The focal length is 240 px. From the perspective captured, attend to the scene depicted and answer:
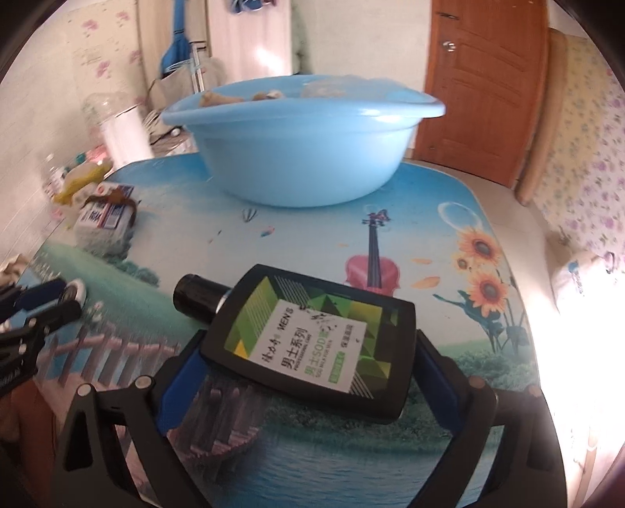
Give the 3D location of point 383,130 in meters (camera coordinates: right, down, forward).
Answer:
(0.046, -0.084, 0.129)

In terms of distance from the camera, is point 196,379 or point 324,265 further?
point 324,265

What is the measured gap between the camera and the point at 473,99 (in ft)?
3.26

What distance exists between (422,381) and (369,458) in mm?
43

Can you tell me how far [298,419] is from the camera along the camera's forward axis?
9.2 centimetres

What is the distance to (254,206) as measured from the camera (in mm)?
199

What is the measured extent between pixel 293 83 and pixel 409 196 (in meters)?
0.22

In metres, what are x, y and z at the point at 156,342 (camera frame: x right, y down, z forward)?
(-0.090, 0.046, 0.115)

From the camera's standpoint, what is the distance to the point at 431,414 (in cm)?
8.9

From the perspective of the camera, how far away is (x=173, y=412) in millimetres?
63

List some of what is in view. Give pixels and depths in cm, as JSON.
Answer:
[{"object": "light blue plastic basin", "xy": [301, 156], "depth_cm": 14.1}, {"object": "cap", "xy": [197, 299], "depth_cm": 10.9}, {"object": "green label", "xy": [313, 340], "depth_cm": 9.5}]

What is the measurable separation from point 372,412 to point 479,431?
0.136 ft

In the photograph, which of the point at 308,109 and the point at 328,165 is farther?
the point at 328,165

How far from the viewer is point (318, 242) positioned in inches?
6.64

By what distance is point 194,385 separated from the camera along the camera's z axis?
0.08 metres

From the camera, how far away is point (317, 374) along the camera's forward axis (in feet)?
0.28

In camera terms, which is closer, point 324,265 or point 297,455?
point 297,455

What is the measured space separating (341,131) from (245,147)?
0.06 meters
